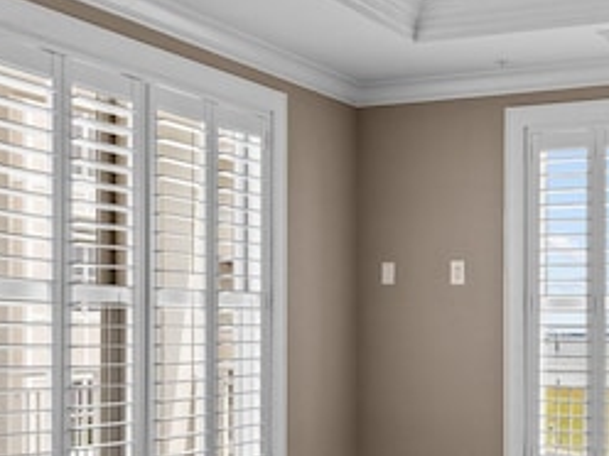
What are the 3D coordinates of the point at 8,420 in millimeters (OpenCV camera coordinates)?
(-970, 647, 3921)

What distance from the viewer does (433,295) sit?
18.8ft

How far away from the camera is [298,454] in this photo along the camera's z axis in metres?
5.40

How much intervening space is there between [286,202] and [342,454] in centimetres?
136

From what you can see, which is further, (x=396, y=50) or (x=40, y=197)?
(x=396, y=50)

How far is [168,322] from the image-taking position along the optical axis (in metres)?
4.63

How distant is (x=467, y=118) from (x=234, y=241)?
4.66ft

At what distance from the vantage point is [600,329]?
5.21 m

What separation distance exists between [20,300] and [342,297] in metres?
2.24

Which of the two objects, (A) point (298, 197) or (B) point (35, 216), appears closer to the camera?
(B) point (35, 216)

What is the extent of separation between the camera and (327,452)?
563cm

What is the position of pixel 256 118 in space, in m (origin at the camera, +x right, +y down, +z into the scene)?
(-0.20, -0.48, 5.20)

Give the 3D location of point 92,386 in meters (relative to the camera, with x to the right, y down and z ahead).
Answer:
(-0.75, 0.58, 4.21)

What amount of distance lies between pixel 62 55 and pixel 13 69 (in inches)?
9.6

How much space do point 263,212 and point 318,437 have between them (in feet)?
3.84

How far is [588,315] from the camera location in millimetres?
5258

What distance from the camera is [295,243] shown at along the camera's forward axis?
5.48 metres

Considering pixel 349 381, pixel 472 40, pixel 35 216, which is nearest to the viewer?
pixel 35 216

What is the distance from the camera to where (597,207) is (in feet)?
17.3

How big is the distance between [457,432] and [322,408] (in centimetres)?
69

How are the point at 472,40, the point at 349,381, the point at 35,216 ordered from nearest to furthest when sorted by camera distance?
the point at 35,216, the point at 472,40, the point at 349,381

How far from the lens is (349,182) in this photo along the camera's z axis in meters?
5.92

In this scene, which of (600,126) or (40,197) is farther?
(600,126)
